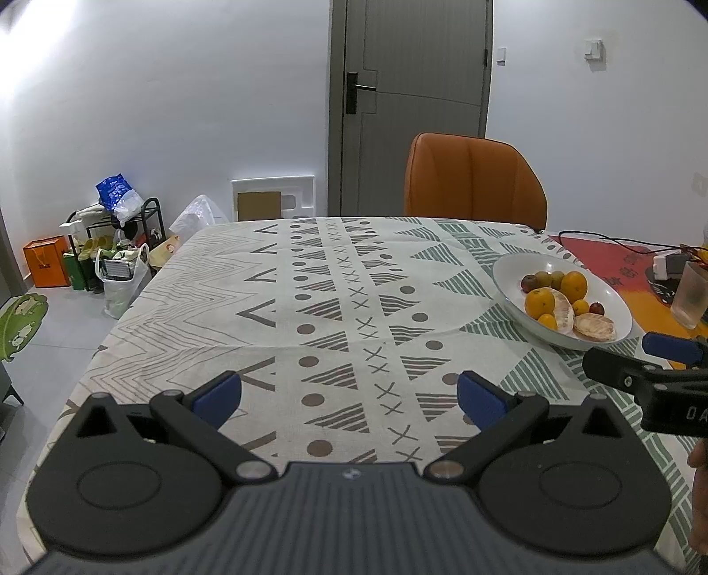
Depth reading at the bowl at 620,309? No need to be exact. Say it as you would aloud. one foot
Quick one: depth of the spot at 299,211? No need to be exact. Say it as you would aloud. six feet
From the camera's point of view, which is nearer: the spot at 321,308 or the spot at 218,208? the spot at 321,308
